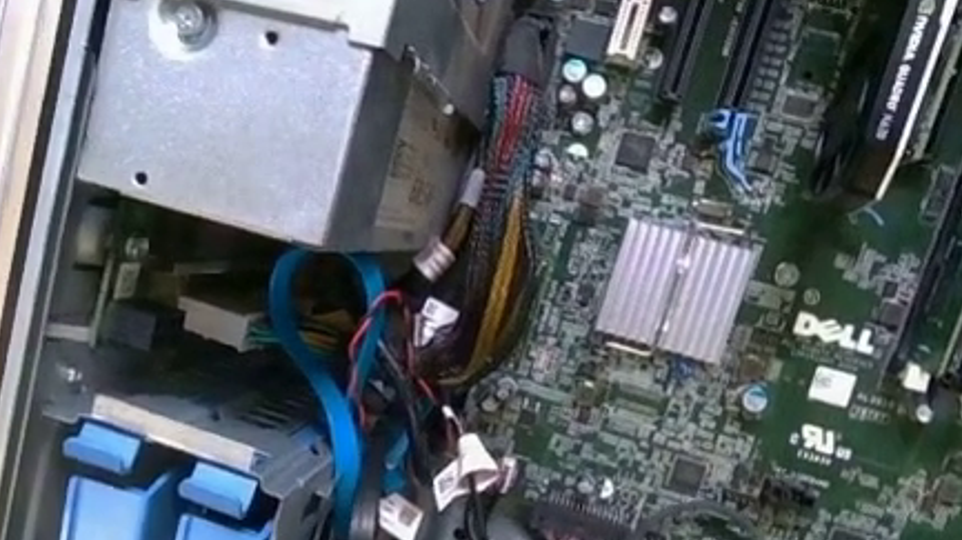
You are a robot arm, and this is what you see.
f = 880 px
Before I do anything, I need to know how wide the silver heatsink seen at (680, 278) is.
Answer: Approx. 4.3cm
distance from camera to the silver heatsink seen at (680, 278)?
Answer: Approx. 30.0cm
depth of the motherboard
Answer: Approx. 28.3cm
